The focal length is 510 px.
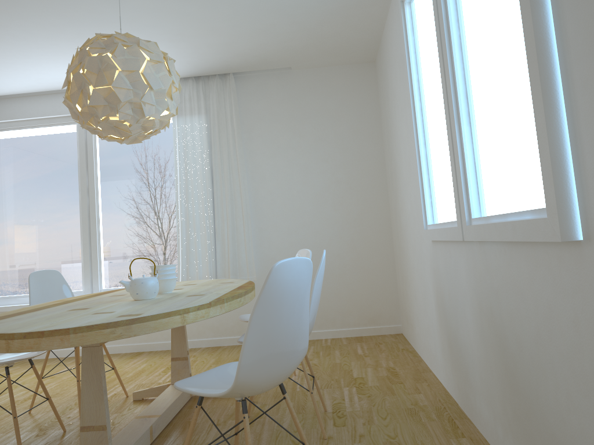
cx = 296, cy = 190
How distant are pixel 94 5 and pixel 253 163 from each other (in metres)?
2.14

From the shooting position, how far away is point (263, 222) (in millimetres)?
5124

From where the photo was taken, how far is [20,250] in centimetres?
534

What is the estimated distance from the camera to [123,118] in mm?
2714

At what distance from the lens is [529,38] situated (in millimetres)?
1376

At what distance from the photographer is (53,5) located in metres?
3.53

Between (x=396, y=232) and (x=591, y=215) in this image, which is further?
(x=396, y=232)

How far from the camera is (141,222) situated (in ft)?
17.4

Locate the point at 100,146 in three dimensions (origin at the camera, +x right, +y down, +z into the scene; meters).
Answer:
(-2.07, -0.46, 5.40)

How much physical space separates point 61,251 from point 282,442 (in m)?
3.74

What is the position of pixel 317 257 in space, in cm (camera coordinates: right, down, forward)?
(20, 66, 505)

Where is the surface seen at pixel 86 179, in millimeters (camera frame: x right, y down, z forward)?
(-2189, -107, 5345)

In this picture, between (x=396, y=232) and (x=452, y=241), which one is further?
(x=396, y=232)

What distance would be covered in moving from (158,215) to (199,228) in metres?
0.53

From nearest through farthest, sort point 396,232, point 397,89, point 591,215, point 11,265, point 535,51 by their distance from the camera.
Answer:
point 591,215 → point 535,51 → point 397,89 → point 396,232 → point 11,265

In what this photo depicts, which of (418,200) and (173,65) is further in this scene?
(418,200)

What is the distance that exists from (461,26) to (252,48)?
2.68 metres

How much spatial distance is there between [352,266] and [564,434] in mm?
3547

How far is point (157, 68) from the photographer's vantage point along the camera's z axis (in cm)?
279

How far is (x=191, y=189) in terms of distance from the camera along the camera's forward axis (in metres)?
5.11

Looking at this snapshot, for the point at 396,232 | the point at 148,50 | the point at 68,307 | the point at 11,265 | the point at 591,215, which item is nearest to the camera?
the point at 591,215

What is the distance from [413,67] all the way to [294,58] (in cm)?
195

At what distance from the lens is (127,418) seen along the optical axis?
9.96ft
